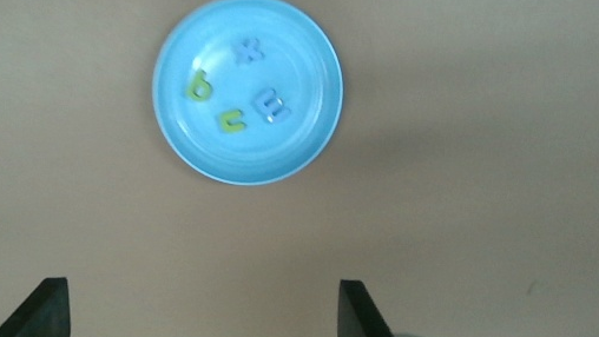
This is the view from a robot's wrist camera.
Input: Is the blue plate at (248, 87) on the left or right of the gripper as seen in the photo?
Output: Right.
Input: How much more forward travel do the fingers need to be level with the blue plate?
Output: Approx. 34.7 cm.
